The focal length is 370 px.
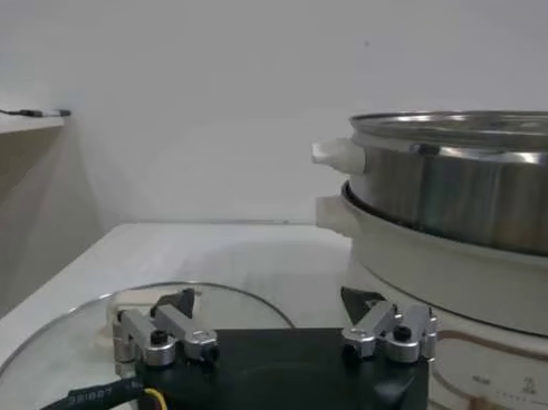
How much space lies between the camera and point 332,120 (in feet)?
2.171

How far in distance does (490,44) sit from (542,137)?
50.6 centimetres

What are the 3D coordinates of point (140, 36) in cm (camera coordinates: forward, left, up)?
(63.0, 23.6, 29.7)

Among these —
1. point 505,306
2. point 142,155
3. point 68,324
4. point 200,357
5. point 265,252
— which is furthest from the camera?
point 142,155

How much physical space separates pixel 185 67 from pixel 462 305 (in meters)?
0.571

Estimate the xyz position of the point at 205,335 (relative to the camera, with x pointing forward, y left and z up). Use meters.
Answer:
(0.158, 0.030, -0.057)

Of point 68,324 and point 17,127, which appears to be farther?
point 17,127

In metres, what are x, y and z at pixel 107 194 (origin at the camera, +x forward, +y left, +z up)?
(0.710, 0.332, 0.021)

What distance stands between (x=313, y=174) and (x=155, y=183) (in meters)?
0.303

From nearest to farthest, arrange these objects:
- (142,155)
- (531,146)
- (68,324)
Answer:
(531,146) → (68,324) → (142,155)

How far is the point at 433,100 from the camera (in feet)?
2.121

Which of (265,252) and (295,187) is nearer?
(265,252)

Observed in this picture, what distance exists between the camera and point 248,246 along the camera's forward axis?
1.998 feet

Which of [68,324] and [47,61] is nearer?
[68,324]

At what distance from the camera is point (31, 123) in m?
0.576

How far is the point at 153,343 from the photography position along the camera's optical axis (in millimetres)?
152

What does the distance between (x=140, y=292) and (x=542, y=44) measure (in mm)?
712

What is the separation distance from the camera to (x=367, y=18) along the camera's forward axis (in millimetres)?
613

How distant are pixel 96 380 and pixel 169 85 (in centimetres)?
50.3

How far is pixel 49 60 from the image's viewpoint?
2.113 feet

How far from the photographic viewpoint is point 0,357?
343mm

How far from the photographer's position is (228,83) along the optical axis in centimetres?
64.8

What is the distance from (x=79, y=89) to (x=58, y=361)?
50.8 centimetres
